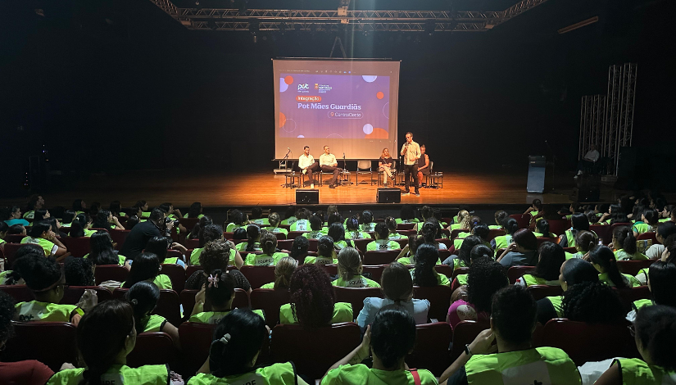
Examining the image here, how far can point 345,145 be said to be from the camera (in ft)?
43.0

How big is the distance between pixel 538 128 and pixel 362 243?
41.2 feet

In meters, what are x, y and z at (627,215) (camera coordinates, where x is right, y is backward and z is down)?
(4.02, -6.54, 0.32)

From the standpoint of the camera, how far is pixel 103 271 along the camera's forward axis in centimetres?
374

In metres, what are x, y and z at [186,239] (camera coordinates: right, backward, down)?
(-1.79, -5.56, 0.56)

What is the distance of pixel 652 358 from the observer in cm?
166

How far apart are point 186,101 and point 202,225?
33.7ft

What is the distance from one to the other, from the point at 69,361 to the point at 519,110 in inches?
607

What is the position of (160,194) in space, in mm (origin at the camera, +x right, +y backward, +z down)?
(-3807, -10062, 44)

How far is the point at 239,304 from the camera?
301 cm

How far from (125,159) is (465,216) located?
12253 mm

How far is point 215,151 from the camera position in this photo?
49.7ft

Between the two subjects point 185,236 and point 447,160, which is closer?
point 185,236

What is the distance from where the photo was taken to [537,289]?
2922mm

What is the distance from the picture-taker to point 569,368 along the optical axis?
1684mm

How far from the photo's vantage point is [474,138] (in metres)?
15.6

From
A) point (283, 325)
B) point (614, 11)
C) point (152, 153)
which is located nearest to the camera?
point (283, 325)

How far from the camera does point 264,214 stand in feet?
27.7

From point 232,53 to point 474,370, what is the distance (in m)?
14.1

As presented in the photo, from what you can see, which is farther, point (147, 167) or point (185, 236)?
point (147, 167)

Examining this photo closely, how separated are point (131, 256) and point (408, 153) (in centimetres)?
734

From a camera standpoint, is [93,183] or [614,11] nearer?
[614,11]

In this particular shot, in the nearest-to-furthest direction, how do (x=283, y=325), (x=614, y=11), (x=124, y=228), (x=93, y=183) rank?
(x=283, y=325) < (x=124, y=228) < (x=614, y=11) < (x=93, y=183)
